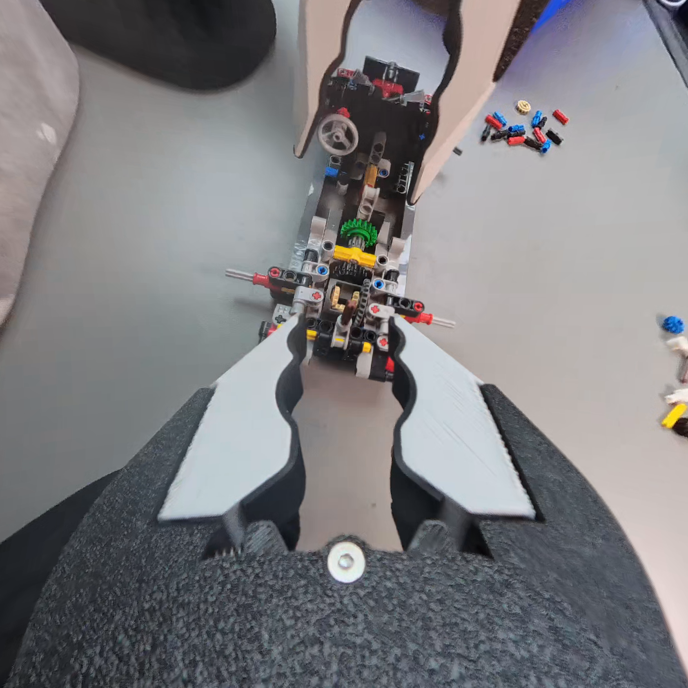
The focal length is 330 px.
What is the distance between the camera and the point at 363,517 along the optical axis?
0.17 metres

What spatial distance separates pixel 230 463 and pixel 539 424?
0.20 m

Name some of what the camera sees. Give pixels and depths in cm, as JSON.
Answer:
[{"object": "brown axle", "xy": [350, 310], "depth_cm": 15.6}, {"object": "chassis", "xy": [354, 255], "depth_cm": 17.9}, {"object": "grey cloth", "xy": [0, 170], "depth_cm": 16.4}]

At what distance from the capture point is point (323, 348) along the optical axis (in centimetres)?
17.3

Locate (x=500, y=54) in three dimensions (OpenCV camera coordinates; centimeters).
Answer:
(7.0, -12.9, 14.9)

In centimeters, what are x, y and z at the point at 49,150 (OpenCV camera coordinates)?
(-16.4, -10.8, 19.0)

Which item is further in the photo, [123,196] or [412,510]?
[123,196]

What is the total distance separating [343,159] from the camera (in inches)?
8.11

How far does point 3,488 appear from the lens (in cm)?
15.1

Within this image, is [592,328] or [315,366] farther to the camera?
[592,328]

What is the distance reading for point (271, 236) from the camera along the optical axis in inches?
8.49

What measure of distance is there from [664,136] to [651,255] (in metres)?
0.16

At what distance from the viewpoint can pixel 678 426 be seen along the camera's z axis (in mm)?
211

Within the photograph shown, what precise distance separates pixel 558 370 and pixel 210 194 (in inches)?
10.13

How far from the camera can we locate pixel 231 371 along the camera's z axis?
0.327 ft

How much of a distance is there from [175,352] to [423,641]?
177mm

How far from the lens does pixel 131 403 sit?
171 mm
